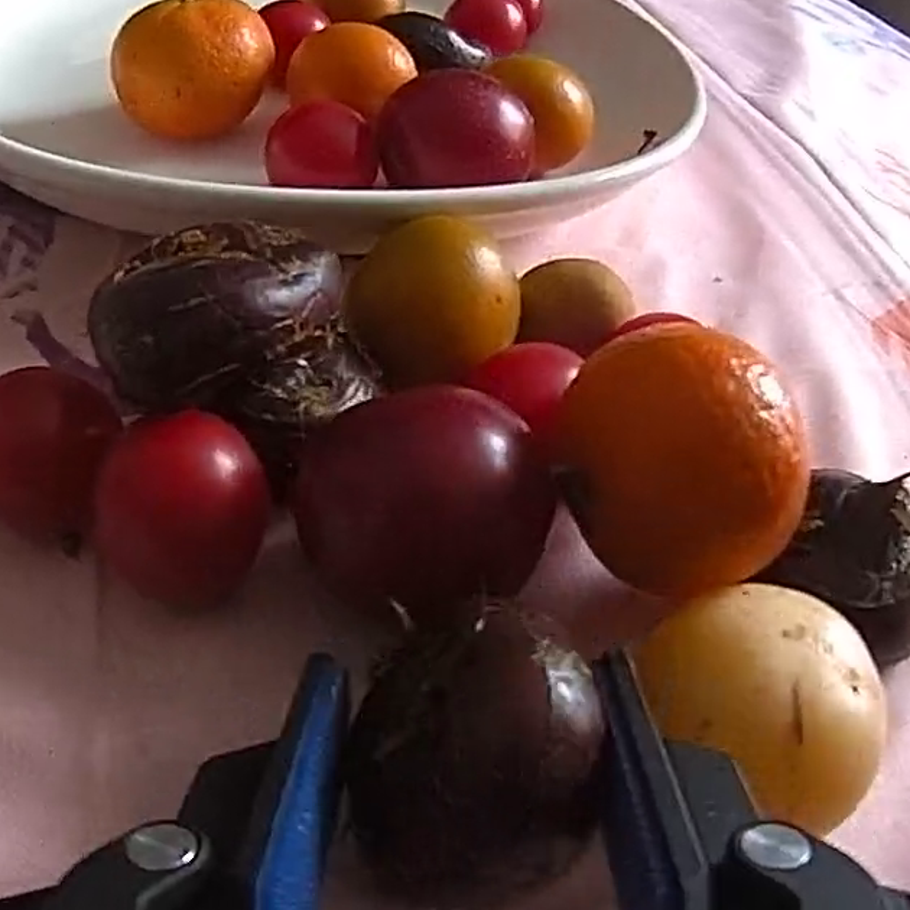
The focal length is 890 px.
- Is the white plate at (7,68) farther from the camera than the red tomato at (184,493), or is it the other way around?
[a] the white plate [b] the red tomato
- [a] the white plate
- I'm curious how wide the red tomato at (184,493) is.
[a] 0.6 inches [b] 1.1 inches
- [b] 1.1 inches
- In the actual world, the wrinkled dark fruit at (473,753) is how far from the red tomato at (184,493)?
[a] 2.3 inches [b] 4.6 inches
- [a] 2.3 inches
